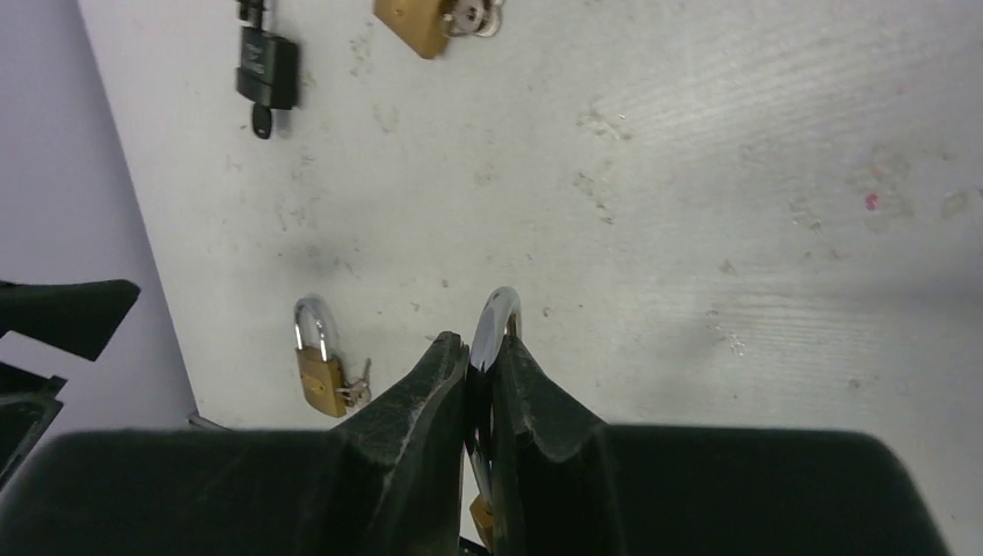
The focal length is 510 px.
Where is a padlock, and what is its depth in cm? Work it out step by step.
Position in the image: (322, 373)
Edges: (306, 298), (330, 415)
Size in pixels = √((330 - 306)² + (415 - 298)²) = 119 px
Physical size ≈ 10.3 cm
Depth = focal length · physical size / size in pixels = 510 · 10.3 / 119 = 44.1 cm
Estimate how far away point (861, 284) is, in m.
0.174
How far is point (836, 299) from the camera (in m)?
0.181
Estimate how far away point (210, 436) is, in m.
0.034
